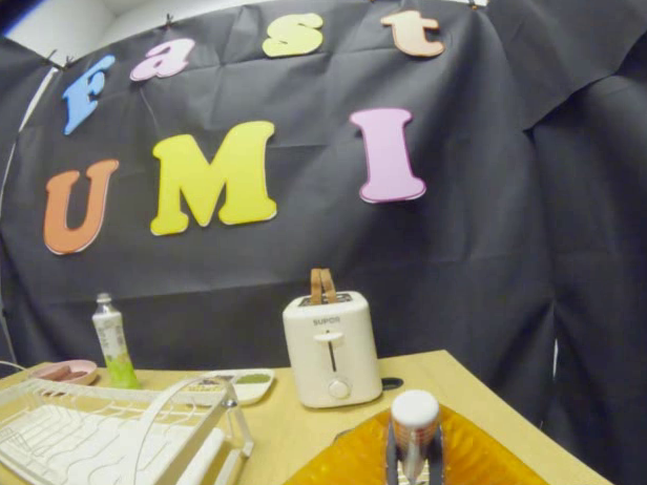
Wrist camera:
**depth of the wooden bench at column 290, row 433
In centimetres, please.**
around 36cm

**depth of the orange basket at column 468, row 467
In centimetres, please.**
around 7cm

**depth of pixel column 579, row 371
In centimetres, please.**
around 59cm

**depth of the toaster at column 331, row 350
In centimetres, please.**
around 43cm

**depth of pixel column 362, row 202
In centimetres, please.**
around 83cm

